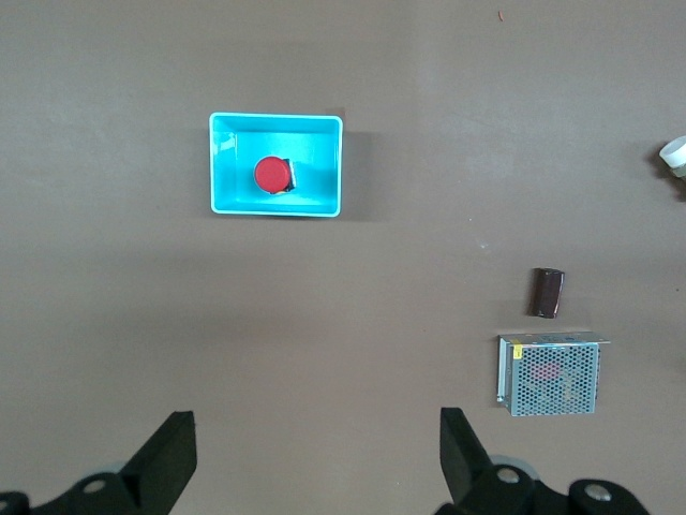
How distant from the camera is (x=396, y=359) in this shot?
564mm

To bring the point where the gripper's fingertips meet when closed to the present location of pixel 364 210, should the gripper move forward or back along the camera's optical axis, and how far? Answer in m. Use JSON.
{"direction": "forward", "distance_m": 0.366}

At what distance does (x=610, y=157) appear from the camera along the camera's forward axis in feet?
1.700

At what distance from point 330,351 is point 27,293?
41.2cm

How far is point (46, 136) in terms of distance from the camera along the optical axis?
51.4 centimetres

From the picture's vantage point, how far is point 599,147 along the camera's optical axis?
1.693 feet

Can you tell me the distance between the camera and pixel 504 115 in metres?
0.509

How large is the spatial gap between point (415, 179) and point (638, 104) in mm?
288

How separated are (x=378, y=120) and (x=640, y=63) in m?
0.323

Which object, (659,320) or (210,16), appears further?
(659,320)

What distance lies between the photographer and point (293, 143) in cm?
51.5

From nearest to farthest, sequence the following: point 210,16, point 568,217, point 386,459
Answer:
point 210,16
point 568,217
point 386,459

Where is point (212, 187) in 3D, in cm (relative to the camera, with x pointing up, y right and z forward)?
(8.2, -14.6, 45.4)

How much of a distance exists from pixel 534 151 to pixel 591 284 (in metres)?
0.192

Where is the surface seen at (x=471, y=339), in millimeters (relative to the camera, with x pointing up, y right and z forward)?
(-104, 168, 559)

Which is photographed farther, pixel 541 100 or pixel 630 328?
pixel 630 328

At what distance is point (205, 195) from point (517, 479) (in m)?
0.499

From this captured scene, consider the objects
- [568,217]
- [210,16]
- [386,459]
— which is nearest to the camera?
[210,16]

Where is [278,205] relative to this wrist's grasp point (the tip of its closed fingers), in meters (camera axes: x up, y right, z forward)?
(0.133, -0.075, 0.359)

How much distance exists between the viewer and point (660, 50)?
1.630 feet

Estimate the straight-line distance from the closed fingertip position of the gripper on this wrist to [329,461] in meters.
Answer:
0.482

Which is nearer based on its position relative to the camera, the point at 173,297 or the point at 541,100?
the point at 541,100

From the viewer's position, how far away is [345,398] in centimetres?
57.4

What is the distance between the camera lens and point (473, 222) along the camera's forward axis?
0.532m

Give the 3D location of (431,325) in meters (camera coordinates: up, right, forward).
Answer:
(-0.085, 0.114, 0.556)

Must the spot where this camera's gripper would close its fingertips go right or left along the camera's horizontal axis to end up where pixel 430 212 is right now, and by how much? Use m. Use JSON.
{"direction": "right", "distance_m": 0.117}

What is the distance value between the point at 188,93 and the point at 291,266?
24.7 centimetres
